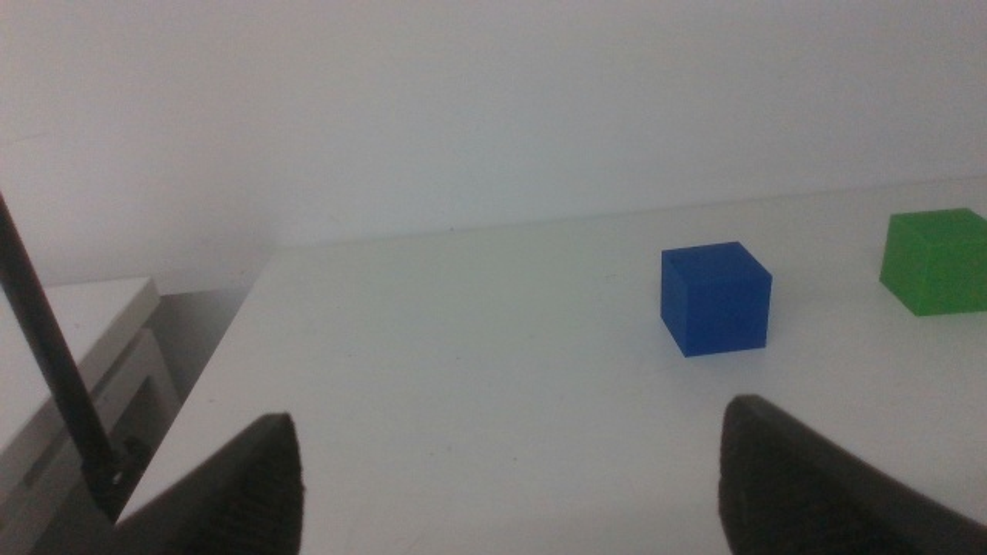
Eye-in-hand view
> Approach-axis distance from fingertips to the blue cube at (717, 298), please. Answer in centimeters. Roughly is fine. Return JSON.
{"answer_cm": 29}
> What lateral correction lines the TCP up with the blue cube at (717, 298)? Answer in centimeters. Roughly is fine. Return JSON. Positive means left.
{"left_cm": -13}
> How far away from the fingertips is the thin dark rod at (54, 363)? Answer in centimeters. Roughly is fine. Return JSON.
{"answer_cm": 42}
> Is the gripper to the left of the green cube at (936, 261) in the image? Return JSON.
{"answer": true}
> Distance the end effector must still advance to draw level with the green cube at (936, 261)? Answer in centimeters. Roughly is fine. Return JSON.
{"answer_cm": 31}
